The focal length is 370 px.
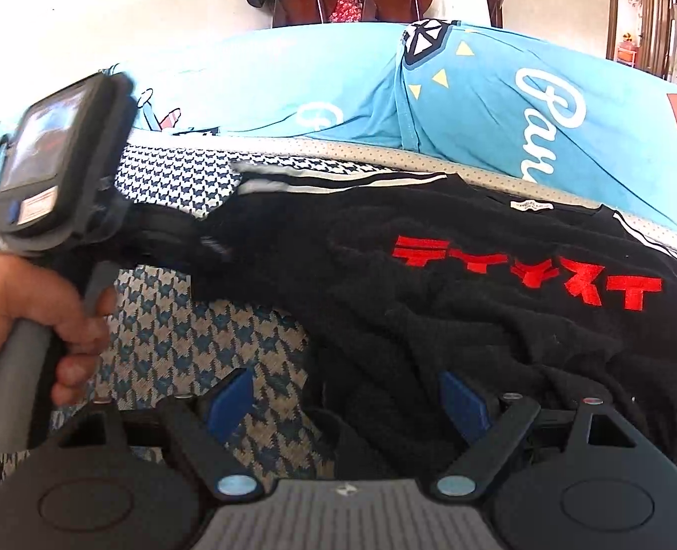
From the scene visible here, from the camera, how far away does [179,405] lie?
0.08 meters

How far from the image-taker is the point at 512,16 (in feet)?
9.06

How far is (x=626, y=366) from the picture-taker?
0.583 feet

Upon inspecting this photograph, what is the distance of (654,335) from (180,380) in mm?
329

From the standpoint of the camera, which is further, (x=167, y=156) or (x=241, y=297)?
(x=167, y=156)

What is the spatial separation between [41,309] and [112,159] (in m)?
0.07

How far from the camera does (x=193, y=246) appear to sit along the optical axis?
0.18m

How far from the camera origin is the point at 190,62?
539mm

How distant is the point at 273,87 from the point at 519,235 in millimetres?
395

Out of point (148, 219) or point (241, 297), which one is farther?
point (241, 297)

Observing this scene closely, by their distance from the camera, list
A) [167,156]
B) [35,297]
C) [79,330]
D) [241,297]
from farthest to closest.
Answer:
1. [167,156]
2. [241,297]
3. [79,330]
4. [35,297]

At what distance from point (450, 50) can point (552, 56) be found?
0.390 feet

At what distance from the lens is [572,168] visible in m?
0.34

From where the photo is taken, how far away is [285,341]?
0.24 meters

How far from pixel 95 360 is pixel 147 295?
0.447 feet

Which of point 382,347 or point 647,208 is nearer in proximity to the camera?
point 382,347

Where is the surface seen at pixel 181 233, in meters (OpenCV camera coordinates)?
(-0.079, -0.022, 0.175)

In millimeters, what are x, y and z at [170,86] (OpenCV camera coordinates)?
(-313, -353, 578)

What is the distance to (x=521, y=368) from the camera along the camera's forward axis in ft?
0.52

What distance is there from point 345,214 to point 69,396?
0.26 metres

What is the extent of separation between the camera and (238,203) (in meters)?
0.37

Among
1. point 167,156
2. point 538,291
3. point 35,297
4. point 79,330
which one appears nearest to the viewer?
point 35,297

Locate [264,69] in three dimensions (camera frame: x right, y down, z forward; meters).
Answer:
(-0.110, -0.302, 0.481)
